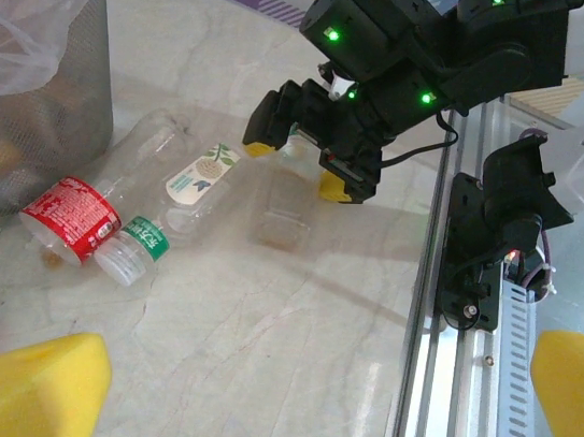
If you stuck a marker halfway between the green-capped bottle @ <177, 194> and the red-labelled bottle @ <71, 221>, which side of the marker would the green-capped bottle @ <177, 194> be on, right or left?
Right
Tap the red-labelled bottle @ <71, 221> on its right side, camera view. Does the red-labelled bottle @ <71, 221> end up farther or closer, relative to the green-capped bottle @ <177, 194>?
Farther
